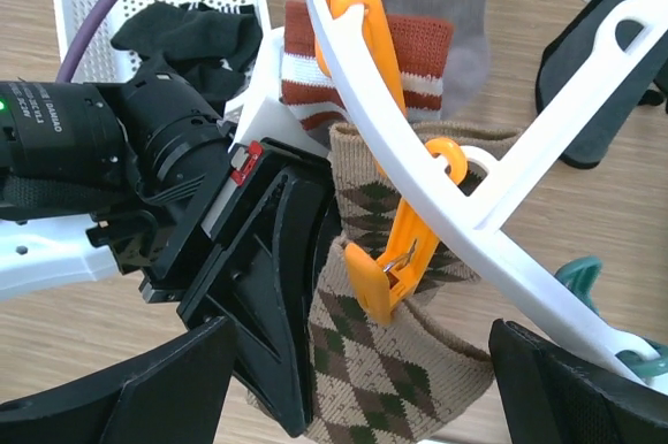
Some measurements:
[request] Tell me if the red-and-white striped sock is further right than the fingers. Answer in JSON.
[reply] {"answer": true}
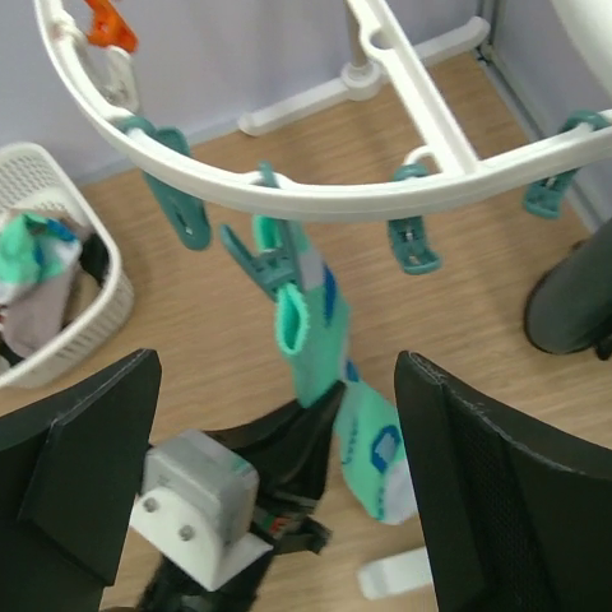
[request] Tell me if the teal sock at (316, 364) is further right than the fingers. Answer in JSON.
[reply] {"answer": true}
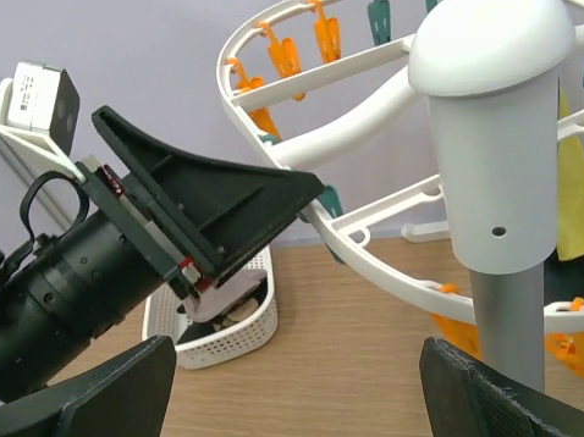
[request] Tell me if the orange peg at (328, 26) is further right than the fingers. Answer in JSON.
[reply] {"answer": true}
